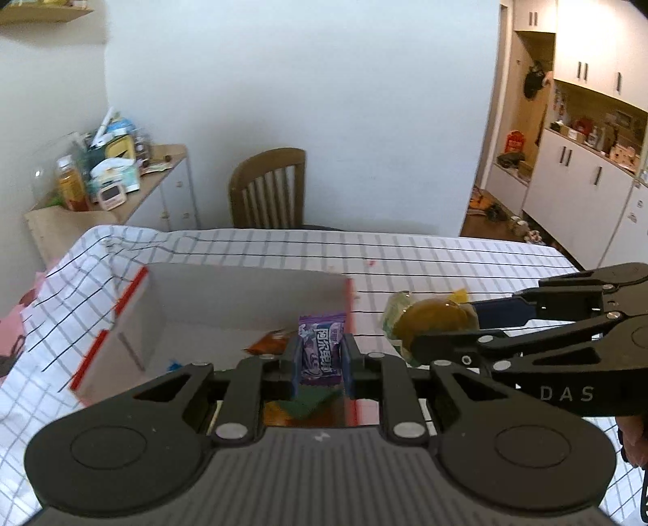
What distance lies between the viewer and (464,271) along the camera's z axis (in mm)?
564

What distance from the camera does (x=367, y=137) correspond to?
1131 millimetres

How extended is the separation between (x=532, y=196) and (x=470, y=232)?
2.307 ft

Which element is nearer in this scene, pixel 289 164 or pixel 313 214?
pixel 289 164

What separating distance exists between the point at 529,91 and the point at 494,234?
1.58 meters

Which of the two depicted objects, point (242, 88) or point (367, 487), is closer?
point (367, 487)

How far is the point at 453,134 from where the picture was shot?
1131 millimetres

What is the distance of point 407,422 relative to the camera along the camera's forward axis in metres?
0.06

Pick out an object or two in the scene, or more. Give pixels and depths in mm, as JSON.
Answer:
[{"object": "cluttered sideboard", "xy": [105, 170], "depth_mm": 686}, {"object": "open red-and-white cardboard box", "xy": [134, 291], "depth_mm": 332}, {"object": "orange packet", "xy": [267, 344], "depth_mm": 346}, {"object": "purple candy packet", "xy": [320, 350], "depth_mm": 140}, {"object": "brown snack", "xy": [435, 324], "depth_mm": 170}, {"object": "wooden chair", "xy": [269, 190], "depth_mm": 1112}]

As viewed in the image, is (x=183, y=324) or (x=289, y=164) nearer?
(x=183, y=324)

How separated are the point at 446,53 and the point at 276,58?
2.207 feet

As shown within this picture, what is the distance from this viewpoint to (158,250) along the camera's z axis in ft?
1.81

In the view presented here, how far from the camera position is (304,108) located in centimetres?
104.0

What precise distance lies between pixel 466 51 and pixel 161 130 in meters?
1.29

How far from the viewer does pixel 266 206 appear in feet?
3.67

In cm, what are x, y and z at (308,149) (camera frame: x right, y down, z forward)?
(-5.2, -47.8, 114.5)

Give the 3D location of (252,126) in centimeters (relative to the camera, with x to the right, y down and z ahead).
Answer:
(-27.0, -55.6, 106.0)

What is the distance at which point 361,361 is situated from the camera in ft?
0.38
